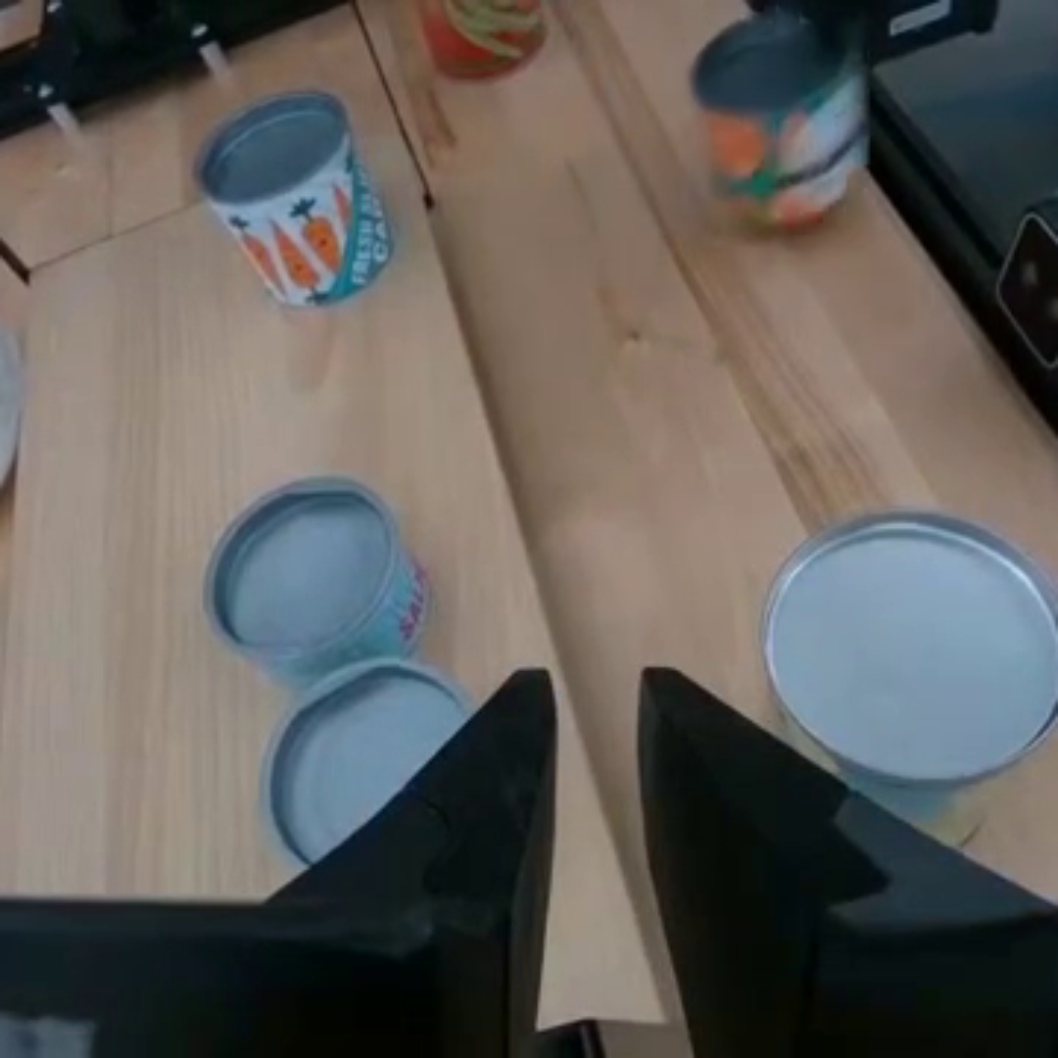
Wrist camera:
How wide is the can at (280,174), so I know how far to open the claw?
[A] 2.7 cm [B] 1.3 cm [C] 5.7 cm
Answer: C
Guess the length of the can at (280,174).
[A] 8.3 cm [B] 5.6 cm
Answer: A
